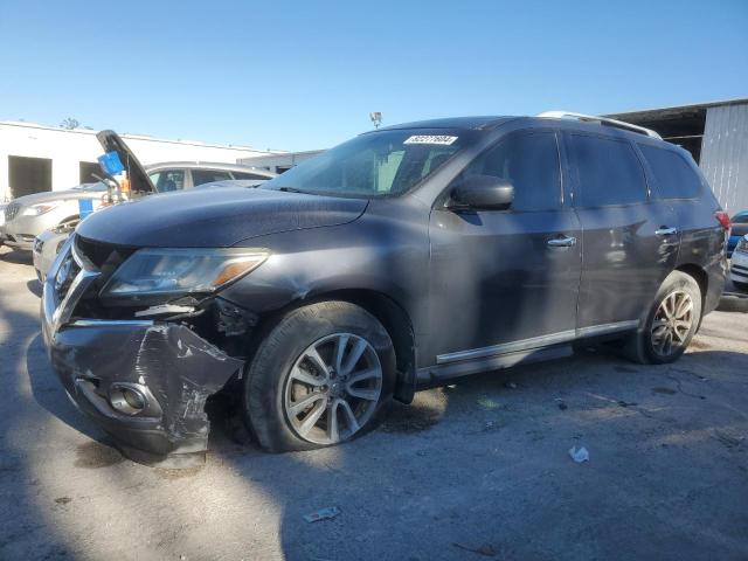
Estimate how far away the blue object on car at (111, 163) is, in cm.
699.0
